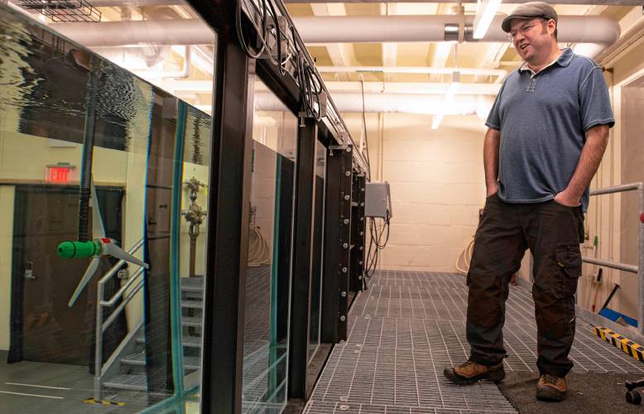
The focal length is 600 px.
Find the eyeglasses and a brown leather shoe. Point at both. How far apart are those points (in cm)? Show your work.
Eyeglasses: at (524, 29), depth ≈ 252.1 cm
Brown leather shoe: at (474, 373), depth ≈ 270.5 cm
Offset in the image plane ≈ 150.9 cm
Depth offset = 270.5 - 252.1 = 18.4 cm
Total distance = √(offset in the image plane² + depth offset²) = √(150.9² + 18.4²) = 152.0 cm
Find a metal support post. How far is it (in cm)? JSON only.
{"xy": [300, 262], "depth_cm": 255.4}
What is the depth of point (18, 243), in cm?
127.5
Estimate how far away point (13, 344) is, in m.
1.29
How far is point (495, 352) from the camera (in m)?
2.69
